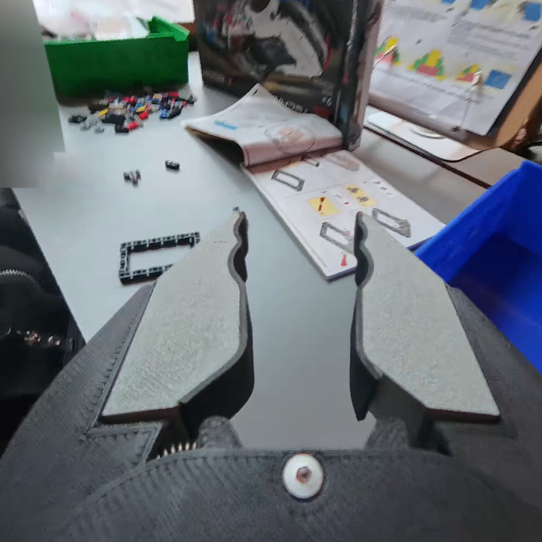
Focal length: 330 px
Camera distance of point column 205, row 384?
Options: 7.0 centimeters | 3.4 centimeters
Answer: 7.0 centimeters
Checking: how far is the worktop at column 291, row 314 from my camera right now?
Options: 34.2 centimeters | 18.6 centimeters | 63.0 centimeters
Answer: 34.2 centimeters
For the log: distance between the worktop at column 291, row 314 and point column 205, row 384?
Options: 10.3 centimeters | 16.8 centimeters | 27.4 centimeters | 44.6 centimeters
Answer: 27.4 centimeters
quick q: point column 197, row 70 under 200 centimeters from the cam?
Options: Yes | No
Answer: Yes
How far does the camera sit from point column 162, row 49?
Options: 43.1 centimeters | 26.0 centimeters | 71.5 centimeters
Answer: 71.5 centimeters
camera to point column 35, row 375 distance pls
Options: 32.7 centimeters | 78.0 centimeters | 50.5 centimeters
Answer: 32.7 centimeters
